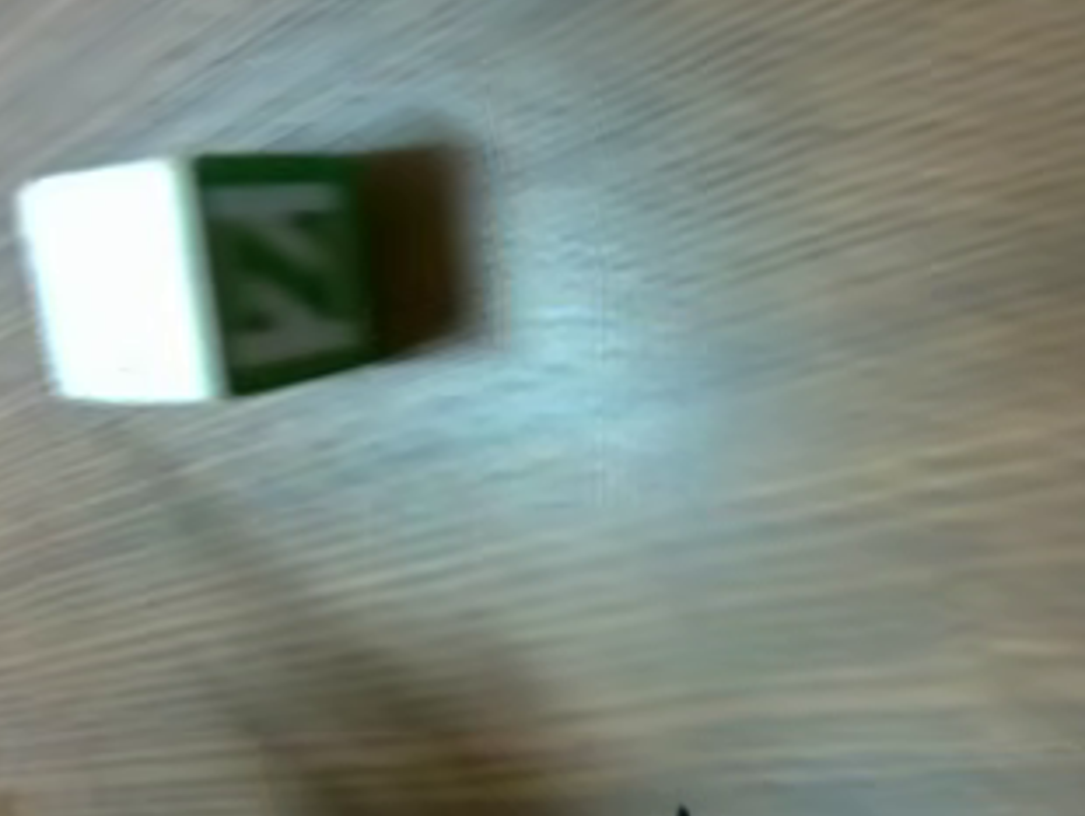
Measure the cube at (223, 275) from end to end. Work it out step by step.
Actual span ≈ 4.2 cm
Edge pixels: (36, 299), (362, 258)
Apparent span = √((362 - 36)² + (299 - 258)²) = 329 px
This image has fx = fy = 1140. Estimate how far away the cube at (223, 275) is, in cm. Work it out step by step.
Distance = focal length · actual span / apparent span = 1140 · 4.2 / 329 = 14.6 cm
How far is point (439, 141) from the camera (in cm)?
15.1
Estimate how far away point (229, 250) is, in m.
0.14
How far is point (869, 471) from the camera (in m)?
0.13
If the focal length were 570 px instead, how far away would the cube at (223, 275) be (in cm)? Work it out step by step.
Distance = focal length · actual span / apparent span = 570 · 4.2 / 329 = 7.3 cm
